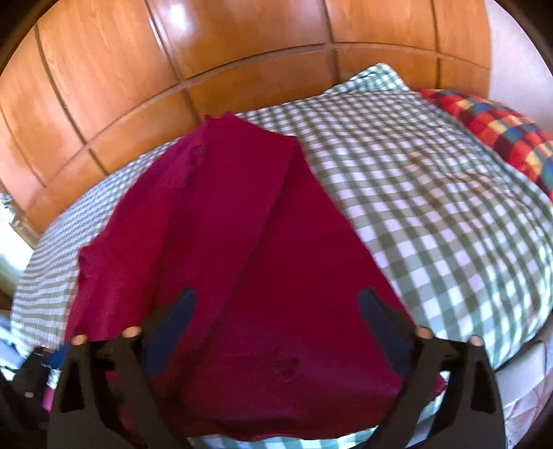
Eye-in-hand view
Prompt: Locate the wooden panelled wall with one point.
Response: (214, 59)

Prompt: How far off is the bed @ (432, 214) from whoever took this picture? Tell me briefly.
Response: Maybe 0.171 m.

